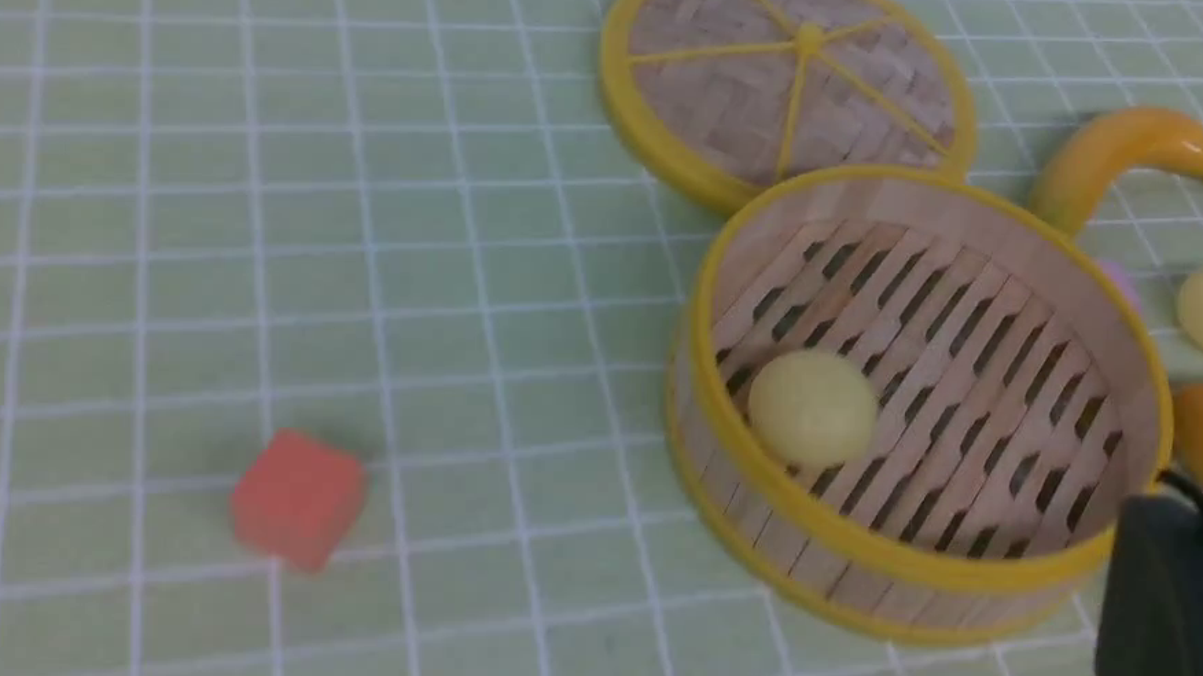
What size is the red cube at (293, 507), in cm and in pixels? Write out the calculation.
Physical span ≈ 4.4 cm
Edge pixels: (273, 555), (321, 444)
Span in pixels = sqrt((321 - 273)^2 + (555 - 444)^2) = 121 px
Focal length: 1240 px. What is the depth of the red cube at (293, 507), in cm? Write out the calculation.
Depth = focal length * physical span / span in pixels = 1240 * 4.4 / 121 = 45.1 cm
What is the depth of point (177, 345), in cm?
53.5
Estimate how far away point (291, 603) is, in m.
0.476
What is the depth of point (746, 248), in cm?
58.3
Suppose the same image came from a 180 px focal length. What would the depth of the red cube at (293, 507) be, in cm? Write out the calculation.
Depth = focal length * physical span / span in pixels = 180 * 4.4 / 121 = 6.5 cm
